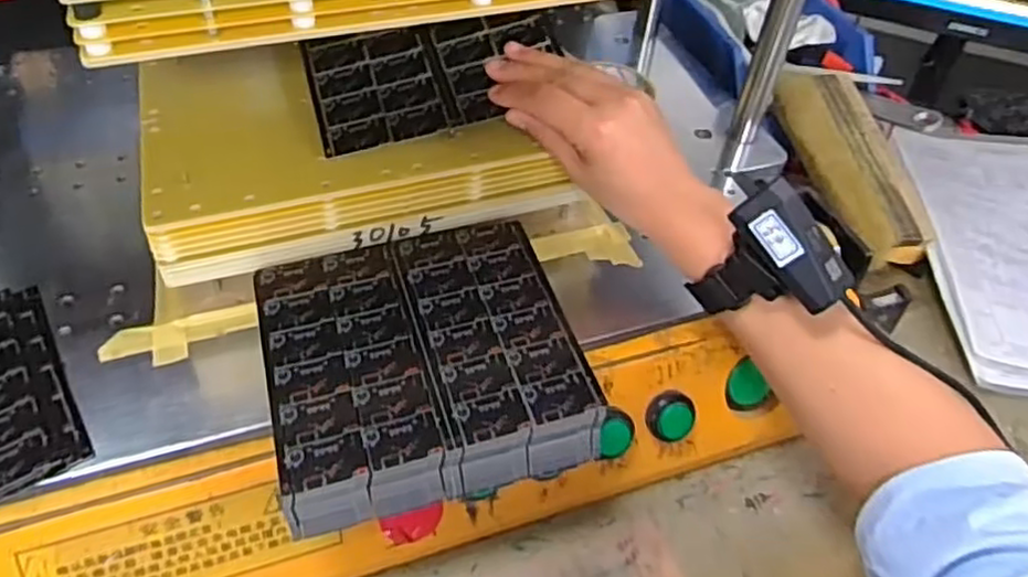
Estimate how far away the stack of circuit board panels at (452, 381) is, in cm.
43.7
